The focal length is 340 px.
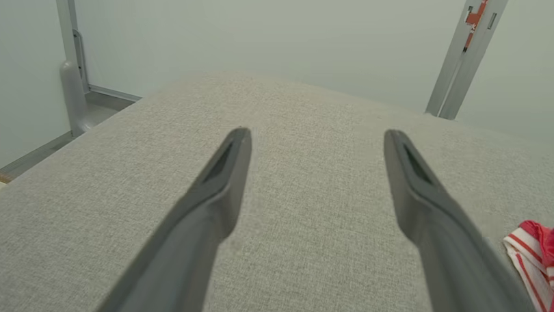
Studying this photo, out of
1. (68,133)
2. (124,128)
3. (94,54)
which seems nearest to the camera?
(124,128)

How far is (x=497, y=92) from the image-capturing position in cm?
72.9

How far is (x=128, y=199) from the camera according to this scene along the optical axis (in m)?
0.295

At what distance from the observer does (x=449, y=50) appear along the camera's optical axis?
716mm

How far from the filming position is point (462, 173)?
0.356 m

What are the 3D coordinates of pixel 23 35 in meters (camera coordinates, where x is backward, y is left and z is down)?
(-0.652, 0.490, -0.233)

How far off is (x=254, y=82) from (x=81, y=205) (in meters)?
0.303

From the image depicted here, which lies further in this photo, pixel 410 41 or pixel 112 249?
pixel 410 41

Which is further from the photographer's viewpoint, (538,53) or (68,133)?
(68,133)

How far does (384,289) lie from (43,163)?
0.328 metres

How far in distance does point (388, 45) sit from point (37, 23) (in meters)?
0.744

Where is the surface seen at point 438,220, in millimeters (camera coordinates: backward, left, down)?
(-74, -36, 15)

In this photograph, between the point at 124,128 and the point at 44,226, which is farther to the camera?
the point at 124,128

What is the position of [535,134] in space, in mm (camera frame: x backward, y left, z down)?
(-746, -624, -49)

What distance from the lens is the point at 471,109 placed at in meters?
0.770

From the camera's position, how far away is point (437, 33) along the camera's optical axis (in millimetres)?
703

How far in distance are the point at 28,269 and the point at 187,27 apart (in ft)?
2.506

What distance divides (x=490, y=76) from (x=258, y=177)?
67.4 centimetres

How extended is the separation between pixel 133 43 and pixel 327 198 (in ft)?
2.825

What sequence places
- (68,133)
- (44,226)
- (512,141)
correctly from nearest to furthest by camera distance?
(44,226)
(512,141)
(68,133)

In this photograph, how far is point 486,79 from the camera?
721 mm

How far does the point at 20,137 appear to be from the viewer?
72.6cm

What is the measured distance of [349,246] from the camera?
270mm
